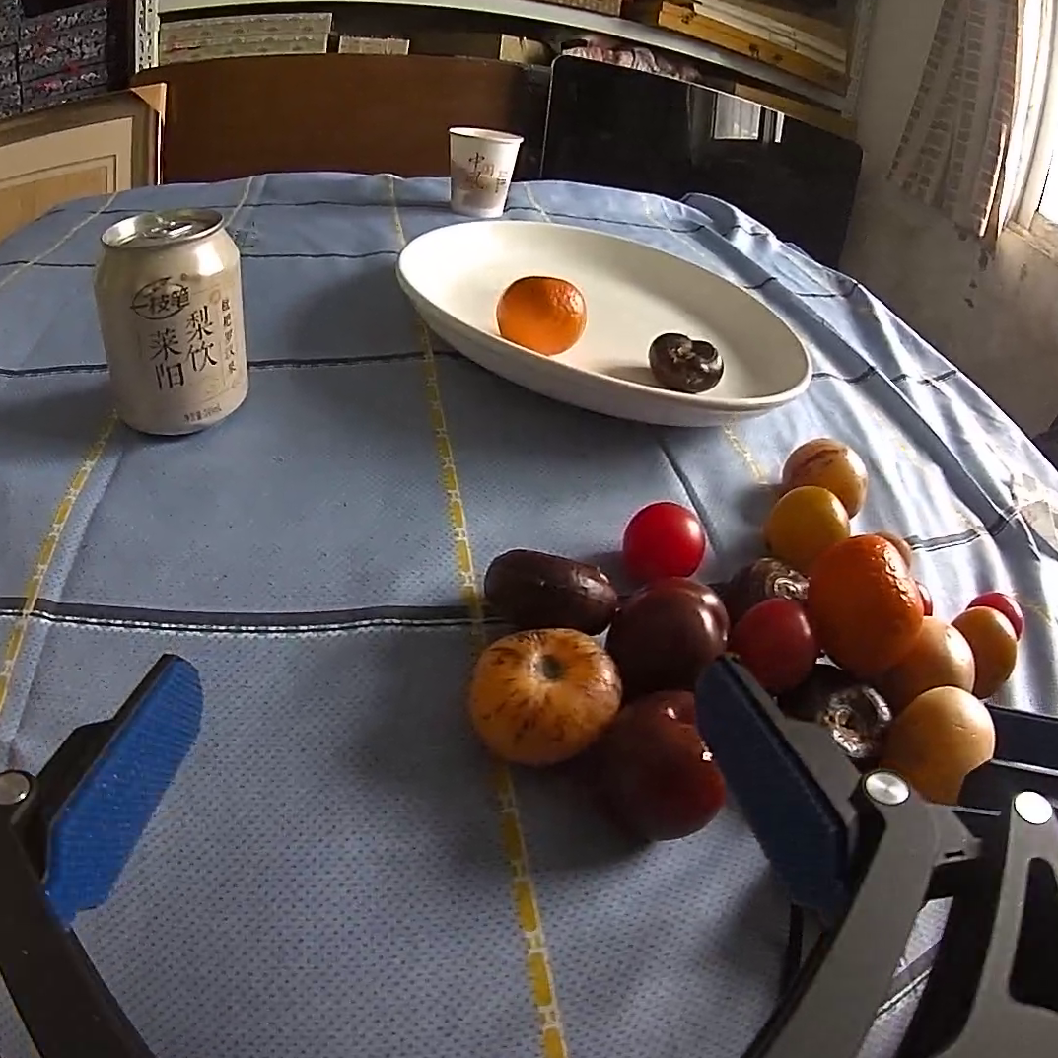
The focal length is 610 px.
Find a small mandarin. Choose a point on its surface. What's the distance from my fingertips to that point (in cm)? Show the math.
Where the fingertips would meet: pixel (446, 651), depth: about 13.1 cm
Small mandarin: pixel (540, 316), depth: about 28.9 cm
Ahead = object depth - fingertip depth = 28.9 - 13.1 = 15.8 cm
Right of the fingertips: about 4.6 cm
Down from the fingertips: about -12.2 cm
Straight-line distance = sqrt(ahead^2 + right^2 + down^2) = sqrt(15.8^2 + 4.6^2 + (-12.2)^2) = 20.5 cm
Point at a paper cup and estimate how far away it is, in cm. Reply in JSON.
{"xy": [483, 173], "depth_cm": 52.2}
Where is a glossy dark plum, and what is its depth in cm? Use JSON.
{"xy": [659, 778], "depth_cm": 12.7}
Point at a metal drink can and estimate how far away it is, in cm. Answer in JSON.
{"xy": [173, 320], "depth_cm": 21.4}
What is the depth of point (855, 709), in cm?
15.1
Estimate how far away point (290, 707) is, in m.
0.165
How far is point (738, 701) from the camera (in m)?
0.093
